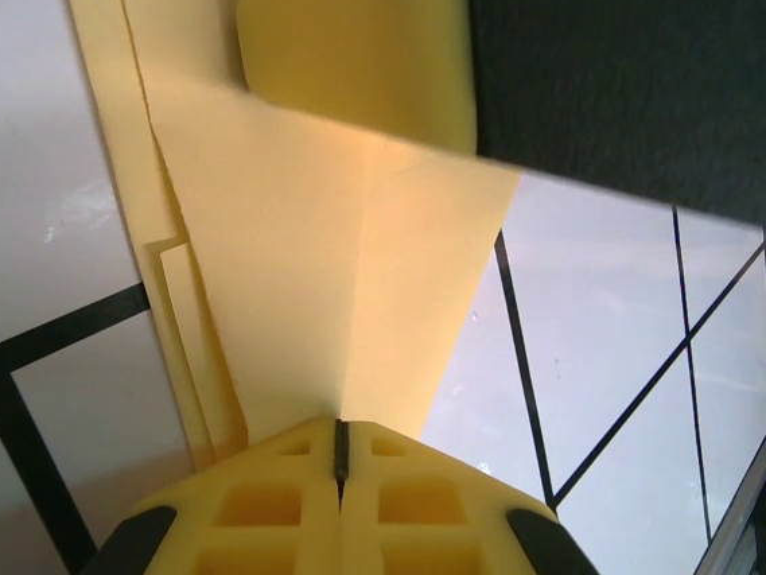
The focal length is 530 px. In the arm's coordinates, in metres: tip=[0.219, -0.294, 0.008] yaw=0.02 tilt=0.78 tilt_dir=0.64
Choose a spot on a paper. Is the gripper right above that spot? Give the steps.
Paper: pixel (308, 265)
Spot straight below the gripper: (327, 442)
Gap right in the image ≈ -0.006 m
Gap up in the image ≈ 0.032 m
Image right, in the arm's axes = (cos(yaw), sin(yaw)) = (cos(0.02), sin(0.02)) = (1.000, 0.020)
Image up, in the arm's axes = (-sin(yaw), cos(yaw)) = (-0.020, 1.000)
Move = gap right · image right + gap up · image up = -0.006 · (1.000, 0.020) + 0.032 · (-0.020, 1.000) = (-0.007, 0.032) m
Goal = tip + move = (0.219, -0.294) + (-0.007, 0.032) = (0.212, -0.262) m
Length of the move = √((-0.007)² + 0.032²) = 0.033 m
Lined up (within 0.02 m)? 0.033 ≥ 0.02, so no
